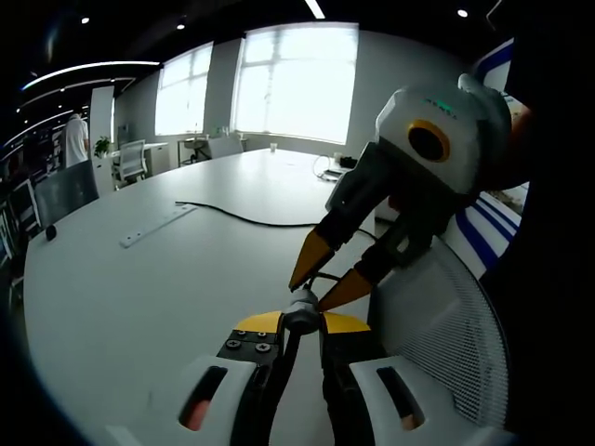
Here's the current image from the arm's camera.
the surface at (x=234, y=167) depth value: 1.1 m
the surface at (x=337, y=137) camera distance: 2.3 m
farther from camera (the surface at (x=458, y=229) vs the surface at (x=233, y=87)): The surface at (x=233, y=87)
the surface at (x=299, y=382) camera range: 0.2 m
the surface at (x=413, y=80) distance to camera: 1.5 m
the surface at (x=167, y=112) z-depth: 3.1 m
